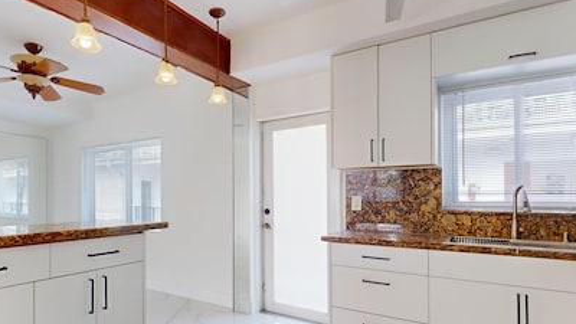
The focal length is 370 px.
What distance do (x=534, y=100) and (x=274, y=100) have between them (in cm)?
202

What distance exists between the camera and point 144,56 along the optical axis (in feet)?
12.0

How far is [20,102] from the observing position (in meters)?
4.46

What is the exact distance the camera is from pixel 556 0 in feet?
8.41

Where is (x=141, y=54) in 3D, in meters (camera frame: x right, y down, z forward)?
(-1.48, -1.07, 3.58)

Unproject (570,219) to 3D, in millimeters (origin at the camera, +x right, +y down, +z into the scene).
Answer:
(1749, 386, 2696)

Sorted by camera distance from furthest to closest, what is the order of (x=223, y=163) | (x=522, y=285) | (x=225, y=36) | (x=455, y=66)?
1. (x=223, y=163)
2. (x=225, y=36)
3. (x=455, y=66)
4. (x=522, y=285)

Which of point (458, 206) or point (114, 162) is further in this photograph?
point (114, 162)

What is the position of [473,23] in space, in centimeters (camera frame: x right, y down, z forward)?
(115, -88, 275)

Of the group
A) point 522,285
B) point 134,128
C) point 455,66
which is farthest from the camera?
point 134,128

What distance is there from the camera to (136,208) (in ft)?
15.5

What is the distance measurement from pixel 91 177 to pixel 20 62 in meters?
2.92

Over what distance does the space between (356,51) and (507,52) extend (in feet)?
3.10

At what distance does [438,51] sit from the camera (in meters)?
2.80

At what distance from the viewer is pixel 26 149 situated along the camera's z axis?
5.56m

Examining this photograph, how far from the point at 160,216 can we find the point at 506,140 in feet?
11.8

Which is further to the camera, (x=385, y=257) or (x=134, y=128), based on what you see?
(x=134, y=128)

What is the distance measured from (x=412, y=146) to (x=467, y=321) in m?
1.17

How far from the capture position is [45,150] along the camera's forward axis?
18.7 ft

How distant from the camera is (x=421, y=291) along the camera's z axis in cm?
244

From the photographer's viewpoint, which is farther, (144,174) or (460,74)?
(144,174)

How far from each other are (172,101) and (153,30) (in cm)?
192

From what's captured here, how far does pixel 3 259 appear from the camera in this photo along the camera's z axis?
51.1 inches
